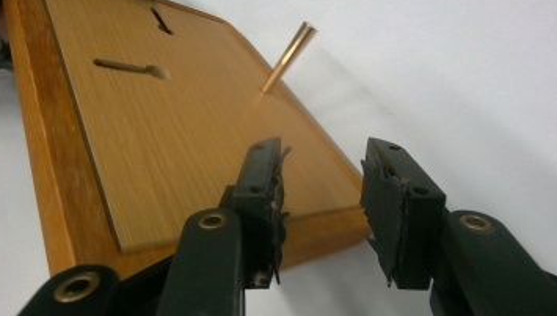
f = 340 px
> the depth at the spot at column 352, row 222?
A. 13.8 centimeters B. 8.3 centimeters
A. 13.8 centimeters
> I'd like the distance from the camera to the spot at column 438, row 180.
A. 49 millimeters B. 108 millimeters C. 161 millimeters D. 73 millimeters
C. 161 millimeters
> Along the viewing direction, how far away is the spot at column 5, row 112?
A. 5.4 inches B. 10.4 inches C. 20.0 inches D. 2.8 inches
B. 10.4 inches
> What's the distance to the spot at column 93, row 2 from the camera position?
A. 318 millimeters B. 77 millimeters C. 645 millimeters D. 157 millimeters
D. 157 millimeters
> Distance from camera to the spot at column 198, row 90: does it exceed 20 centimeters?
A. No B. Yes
A. No
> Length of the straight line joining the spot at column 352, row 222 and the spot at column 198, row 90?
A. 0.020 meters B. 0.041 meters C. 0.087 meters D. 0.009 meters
C. 0.087 meters
